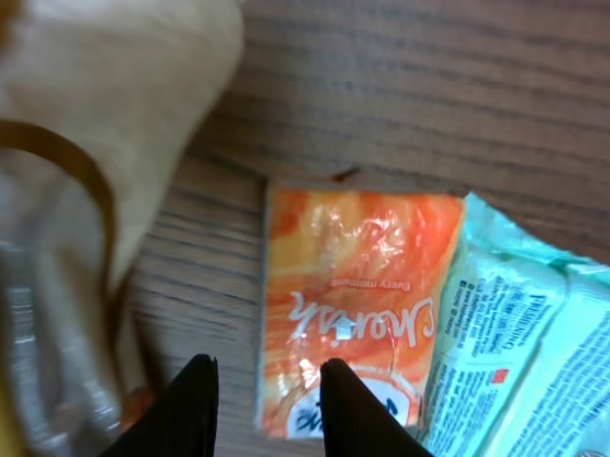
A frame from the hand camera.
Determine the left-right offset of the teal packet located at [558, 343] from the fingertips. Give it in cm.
Right: 8.1cm

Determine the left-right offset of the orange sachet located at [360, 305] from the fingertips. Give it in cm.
Right: 2.5cm

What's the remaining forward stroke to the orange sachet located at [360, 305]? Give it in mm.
25mm

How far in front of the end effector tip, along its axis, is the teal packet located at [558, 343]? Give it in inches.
0.8in

